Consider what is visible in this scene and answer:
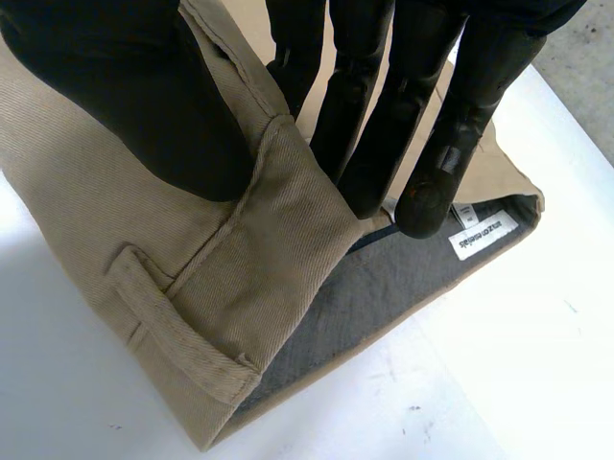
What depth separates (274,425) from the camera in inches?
5.69

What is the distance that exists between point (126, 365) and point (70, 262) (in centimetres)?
4.1

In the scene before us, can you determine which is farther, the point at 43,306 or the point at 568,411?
the point at 568,411

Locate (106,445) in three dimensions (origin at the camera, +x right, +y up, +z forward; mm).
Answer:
(-64, -71, 122)

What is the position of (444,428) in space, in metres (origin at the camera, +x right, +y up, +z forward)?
(0.069, -0.099, 0.184)

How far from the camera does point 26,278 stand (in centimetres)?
12.8

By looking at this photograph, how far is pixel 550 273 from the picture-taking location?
30.4cm

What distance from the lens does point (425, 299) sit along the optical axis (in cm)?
21.1

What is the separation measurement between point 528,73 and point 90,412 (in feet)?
2.097

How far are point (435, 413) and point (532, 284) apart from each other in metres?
0.155

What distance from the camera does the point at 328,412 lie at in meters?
0.158

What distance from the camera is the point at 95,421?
0.123 m

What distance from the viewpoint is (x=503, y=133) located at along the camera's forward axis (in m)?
0.383

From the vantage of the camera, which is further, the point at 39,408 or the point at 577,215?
the point at 577,215

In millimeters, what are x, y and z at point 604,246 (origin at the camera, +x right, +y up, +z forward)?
(313, -21, 389)

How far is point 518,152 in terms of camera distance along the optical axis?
1.250ft

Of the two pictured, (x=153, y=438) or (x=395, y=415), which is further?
(x=395, y=415)

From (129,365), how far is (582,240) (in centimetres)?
41.2

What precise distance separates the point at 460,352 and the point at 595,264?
0.240m

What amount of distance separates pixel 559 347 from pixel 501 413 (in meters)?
0.093

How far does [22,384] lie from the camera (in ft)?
0.391

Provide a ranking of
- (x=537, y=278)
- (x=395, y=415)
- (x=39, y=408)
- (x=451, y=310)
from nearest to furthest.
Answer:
(x=39, y=408) → (x=395, y=415) → (x=451, y=310) → (x=537, y=278)

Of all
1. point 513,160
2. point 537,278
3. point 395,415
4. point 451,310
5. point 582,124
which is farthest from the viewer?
point 582,124
